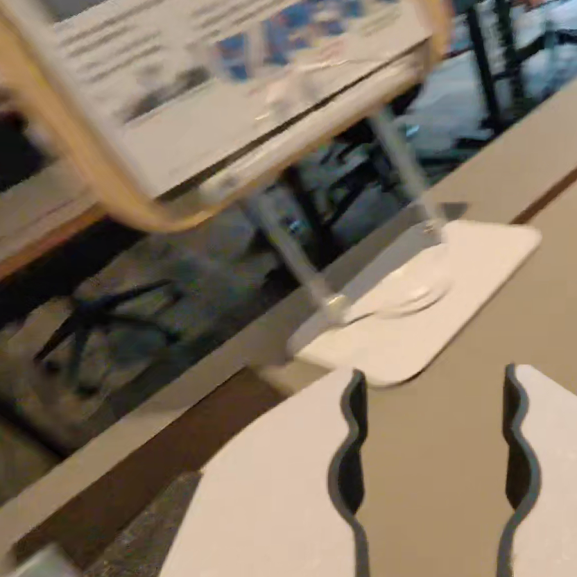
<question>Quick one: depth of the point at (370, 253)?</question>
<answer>Close to 64.2 centimeters.</answer>
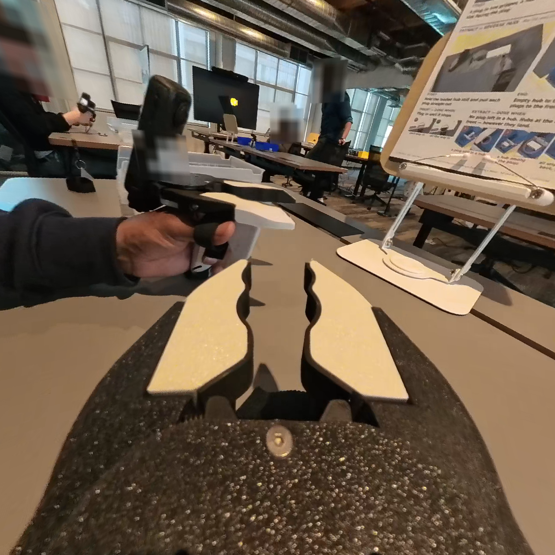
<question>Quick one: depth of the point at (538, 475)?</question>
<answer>Close to 16.8 centimeters.</answer>
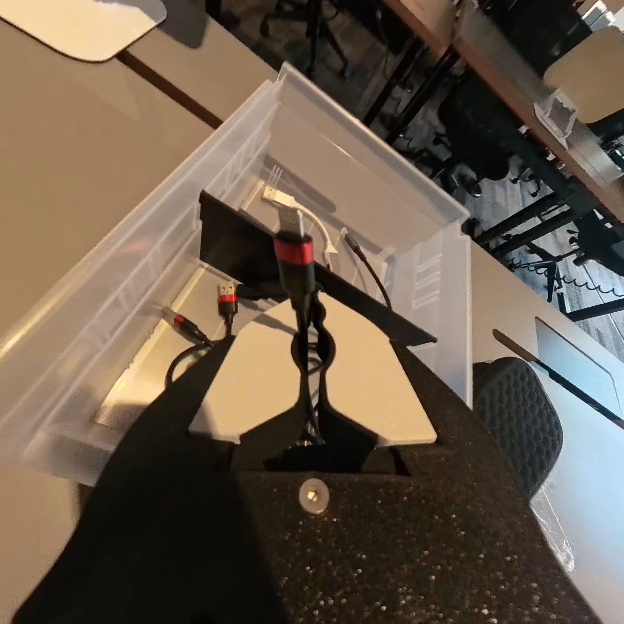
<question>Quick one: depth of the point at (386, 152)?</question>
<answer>Close to 23.3 centimeters.</answer>
